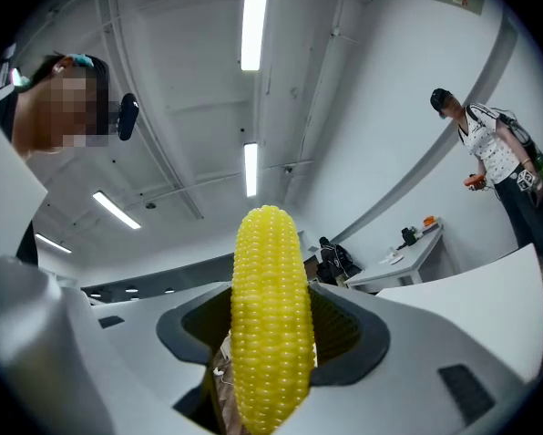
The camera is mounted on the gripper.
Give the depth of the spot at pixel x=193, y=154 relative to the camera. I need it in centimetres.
about 221.1 cm
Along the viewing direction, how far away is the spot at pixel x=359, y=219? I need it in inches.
about 86.2 in
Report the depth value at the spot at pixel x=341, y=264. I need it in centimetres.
about 239.1 cm
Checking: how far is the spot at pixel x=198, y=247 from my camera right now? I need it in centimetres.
about 355.0 cm
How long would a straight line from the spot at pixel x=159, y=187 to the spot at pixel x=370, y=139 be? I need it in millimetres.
about 3999 mm
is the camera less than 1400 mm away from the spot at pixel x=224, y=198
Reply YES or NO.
NO
